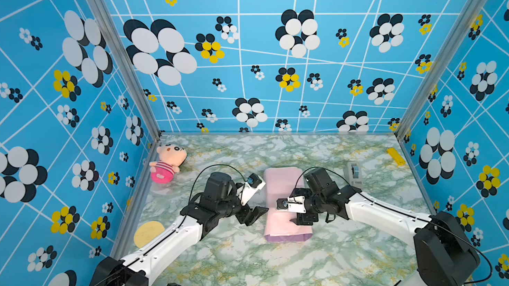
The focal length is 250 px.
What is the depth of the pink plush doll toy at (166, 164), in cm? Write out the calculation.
Actual size ≈ 17.6 cm
Edges: (156, 183), (176, 144)
Apparent size = √((176 − 156)² + (183 − 144)²) = 44 px
Distance from the camera = focal length × actual size ÷ apparent size = 250 × 17.6 ÷ 44 = 100.0 cm
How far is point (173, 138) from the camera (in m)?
1.215
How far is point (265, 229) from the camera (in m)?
0.867
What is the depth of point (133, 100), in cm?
106.9
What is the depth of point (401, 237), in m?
0.516
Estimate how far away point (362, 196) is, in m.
0.614
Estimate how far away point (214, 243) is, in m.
0.895
